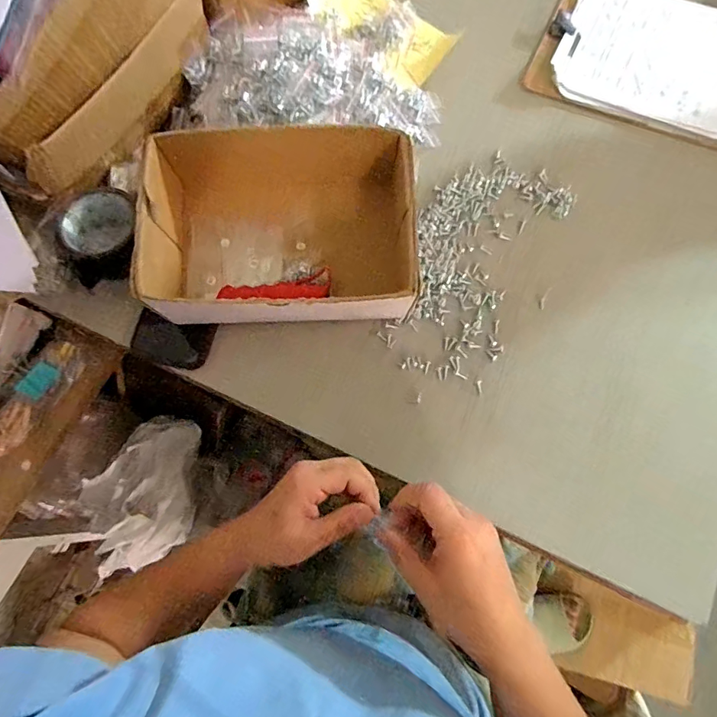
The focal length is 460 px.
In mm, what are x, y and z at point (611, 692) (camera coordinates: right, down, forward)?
(569, 751, 1027)

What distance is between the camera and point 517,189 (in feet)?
1.765

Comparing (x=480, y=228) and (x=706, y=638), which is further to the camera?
(x=706, y=638)

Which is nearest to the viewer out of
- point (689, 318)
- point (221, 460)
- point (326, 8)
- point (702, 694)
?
point (689, 318)

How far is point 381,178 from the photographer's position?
0.449 meters

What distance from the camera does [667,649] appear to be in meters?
0.894

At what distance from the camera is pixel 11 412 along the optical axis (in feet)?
1.715

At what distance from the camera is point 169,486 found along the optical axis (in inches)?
29.56

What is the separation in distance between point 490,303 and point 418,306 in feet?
0.253

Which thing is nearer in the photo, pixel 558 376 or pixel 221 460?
pixel 558 376

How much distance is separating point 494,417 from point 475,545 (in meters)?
0.167

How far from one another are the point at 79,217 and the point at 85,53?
165 mm

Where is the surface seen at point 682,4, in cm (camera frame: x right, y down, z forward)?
(43.4, -47.5, 61.3)

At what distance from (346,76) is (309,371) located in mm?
358

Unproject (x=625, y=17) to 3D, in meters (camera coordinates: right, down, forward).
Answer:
(0.356, -0.454, 0.611)

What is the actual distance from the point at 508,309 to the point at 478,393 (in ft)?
0.324

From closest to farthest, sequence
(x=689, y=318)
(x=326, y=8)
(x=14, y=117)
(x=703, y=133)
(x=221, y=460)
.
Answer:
1. (x=14, y=117)
2. (x=689, y=318)
3. (x=703, y=133)
4. (x=326, y=8)
5. (x=221, y=460)

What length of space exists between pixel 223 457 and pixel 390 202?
555 mm

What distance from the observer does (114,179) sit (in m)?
0.544

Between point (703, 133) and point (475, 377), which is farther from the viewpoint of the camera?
point (703, 133)

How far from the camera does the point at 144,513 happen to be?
28.59 inches

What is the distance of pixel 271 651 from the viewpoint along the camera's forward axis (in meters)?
0.320

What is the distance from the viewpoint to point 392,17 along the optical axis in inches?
24.02
